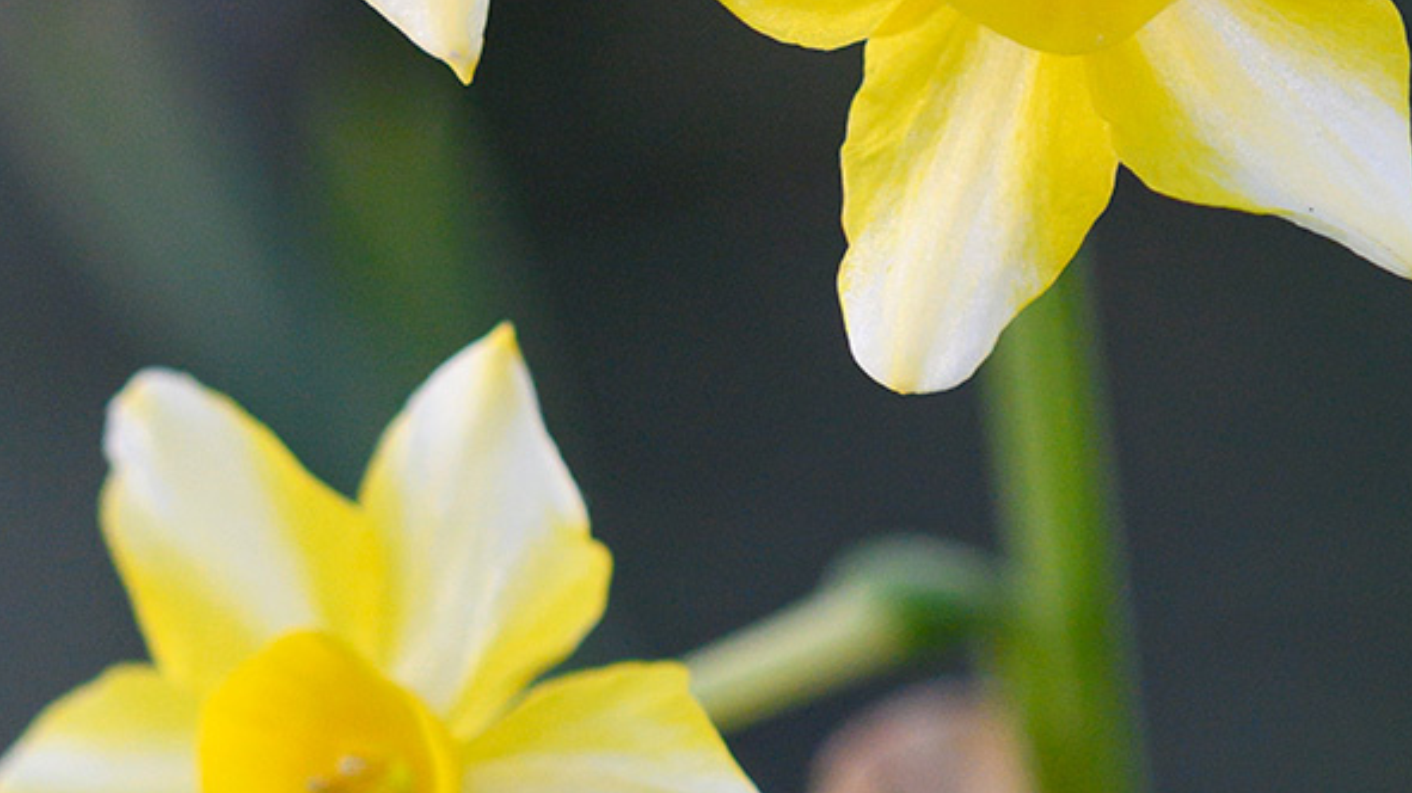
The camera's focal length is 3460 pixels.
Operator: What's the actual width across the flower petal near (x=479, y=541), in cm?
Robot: Somewhere near 0.9 centimeters.
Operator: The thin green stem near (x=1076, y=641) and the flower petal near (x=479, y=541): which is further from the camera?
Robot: It would be the thin green stem.
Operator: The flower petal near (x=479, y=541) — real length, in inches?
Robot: 0.6 inches, roughly.
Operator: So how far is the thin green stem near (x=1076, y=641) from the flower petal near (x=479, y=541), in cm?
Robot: ~3.6 centimeters
